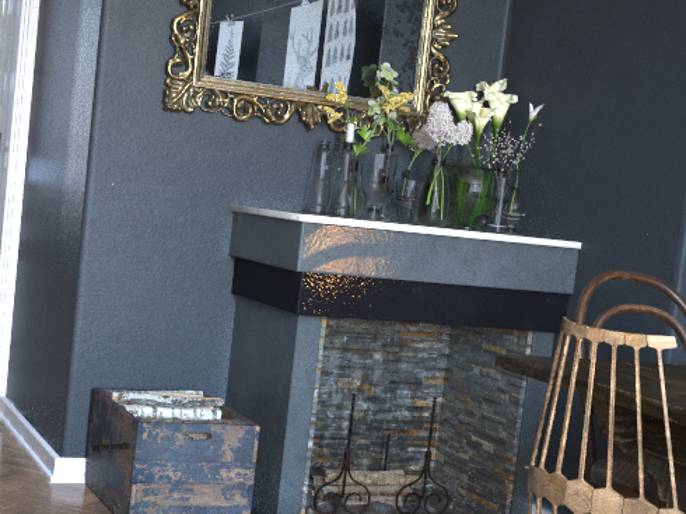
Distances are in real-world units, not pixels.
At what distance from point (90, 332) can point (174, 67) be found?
0.92 m

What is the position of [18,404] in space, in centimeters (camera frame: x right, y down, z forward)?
(-127, 58, 478)

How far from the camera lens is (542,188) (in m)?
4.33

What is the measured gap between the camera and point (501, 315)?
13.2ft

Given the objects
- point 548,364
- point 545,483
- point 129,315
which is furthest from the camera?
point 129,315

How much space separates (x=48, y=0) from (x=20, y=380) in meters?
1.48

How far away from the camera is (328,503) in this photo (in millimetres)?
4099

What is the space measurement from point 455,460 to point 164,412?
1.22 metres

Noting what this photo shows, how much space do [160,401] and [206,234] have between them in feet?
2.08

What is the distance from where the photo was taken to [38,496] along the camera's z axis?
3.82 meters

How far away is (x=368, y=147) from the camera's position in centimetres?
443

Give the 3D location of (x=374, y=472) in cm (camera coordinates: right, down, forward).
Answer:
(11, 74, 423)

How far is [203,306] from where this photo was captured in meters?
4.22

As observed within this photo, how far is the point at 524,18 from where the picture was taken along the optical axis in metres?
4.53

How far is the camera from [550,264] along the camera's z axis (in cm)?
407

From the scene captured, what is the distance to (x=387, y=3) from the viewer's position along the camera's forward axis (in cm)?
439

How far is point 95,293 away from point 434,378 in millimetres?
1306

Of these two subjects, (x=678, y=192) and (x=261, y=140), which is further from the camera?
(x=261, y=140)

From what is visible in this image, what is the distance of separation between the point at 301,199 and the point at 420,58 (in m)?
0.66

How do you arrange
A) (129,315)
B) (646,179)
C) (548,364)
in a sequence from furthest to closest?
1. (129,315)
2. (646,179)
3. (548,364)

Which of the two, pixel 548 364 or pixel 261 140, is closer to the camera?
pixel 548 364

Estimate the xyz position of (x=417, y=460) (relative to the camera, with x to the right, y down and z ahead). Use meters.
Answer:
(0.28, 0.75, 4.58)

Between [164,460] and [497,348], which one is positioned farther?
[497,348]
